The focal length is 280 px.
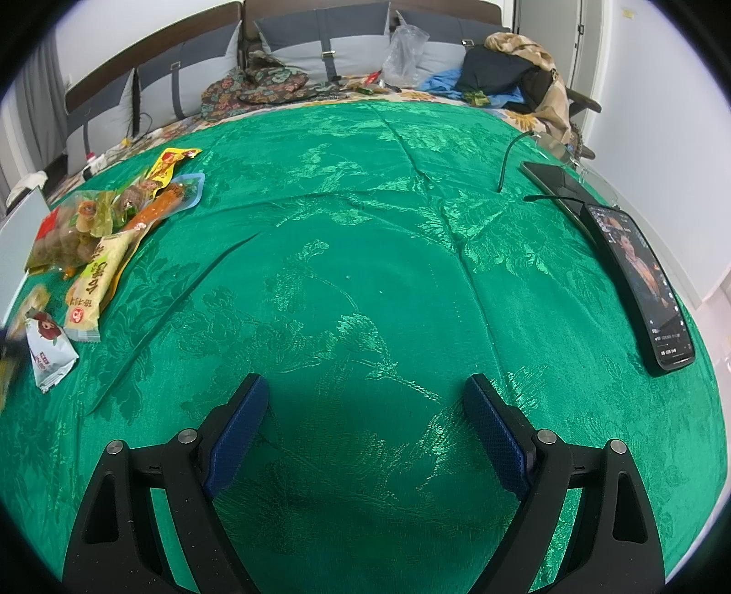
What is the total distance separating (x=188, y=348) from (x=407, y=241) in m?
0.15

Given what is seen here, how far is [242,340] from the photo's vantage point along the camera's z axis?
0.14m

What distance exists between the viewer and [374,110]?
388 millimetres

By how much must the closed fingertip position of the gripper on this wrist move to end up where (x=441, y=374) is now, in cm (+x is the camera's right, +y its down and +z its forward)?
(3.5, -0.4, -0.7)

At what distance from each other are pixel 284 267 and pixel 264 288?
0.060 ft

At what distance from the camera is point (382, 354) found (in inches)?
5.09

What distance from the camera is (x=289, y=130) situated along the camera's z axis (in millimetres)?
333

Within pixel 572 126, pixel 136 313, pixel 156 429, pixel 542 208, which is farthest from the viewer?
pixel 572 126

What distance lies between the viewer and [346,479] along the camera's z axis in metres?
0.10

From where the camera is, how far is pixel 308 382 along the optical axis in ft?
0.40

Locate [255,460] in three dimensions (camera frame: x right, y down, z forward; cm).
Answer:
(-4.4, 6.6, 9.9)

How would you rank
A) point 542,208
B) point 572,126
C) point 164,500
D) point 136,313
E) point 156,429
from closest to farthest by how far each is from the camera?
point 164,500 < point 156,429 < point 136,313 < point 542,208 < point 572,126

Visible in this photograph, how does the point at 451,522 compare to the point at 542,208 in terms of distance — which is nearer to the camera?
the point at 451,522

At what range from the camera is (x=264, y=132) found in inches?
13.29

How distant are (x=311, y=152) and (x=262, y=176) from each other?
0.210 ft

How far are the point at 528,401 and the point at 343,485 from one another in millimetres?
91

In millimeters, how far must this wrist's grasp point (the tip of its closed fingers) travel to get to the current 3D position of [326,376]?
18

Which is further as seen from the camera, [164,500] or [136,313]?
[136,313]

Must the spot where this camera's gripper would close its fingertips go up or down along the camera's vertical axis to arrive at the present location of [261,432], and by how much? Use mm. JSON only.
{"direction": "down", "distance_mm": 19}

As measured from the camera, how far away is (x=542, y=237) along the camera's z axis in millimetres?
184

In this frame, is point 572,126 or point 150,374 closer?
point 150,374

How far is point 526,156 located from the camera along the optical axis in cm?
28.8

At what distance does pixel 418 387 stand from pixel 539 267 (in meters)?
0.12

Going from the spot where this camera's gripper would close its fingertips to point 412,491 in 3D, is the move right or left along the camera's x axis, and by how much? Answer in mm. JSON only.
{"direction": "right", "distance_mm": 19}

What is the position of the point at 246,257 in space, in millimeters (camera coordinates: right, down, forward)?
(-75, -30, 172)

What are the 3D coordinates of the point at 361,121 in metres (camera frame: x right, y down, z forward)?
(0.000, -0.260, 0.346)

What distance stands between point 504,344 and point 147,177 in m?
0.43
